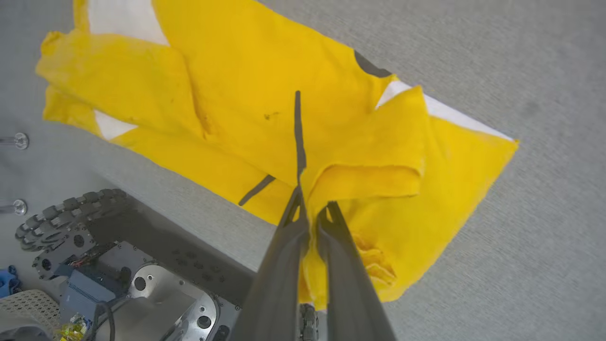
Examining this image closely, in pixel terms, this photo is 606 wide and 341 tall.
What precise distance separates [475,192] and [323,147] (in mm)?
110

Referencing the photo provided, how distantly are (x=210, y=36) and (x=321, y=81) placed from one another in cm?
8.6

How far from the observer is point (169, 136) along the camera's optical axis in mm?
184

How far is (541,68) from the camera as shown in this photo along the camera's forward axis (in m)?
0.153

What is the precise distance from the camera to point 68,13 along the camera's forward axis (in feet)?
0.591

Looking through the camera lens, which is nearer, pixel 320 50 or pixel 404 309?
pixel 320 50

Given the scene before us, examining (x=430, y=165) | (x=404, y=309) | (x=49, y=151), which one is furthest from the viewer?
(x=49, y=151)

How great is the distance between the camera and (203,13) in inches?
6.38

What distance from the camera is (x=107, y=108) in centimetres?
16.9

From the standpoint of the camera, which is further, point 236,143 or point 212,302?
point 212,302

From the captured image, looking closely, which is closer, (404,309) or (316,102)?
(316,102)

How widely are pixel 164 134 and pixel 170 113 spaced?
27 millimetres

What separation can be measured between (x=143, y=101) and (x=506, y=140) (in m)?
0.257

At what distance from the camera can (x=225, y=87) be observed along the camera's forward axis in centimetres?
16.8

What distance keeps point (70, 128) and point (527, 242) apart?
40.0 cm

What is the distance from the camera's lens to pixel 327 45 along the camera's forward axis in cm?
16.0

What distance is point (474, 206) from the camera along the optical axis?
0.531ft

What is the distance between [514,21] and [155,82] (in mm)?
252

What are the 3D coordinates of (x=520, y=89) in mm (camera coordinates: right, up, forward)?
(149, 54, 155)

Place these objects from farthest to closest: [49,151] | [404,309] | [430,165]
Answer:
[49,151]
[404,309]
[430,165]

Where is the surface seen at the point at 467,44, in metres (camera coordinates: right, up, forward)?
(0.111, 0.085, 0.155)

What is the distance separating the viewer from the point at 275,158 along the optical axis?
0.571ft

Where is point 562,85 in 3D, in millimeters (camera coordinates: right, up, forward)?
(179, 58, 153)
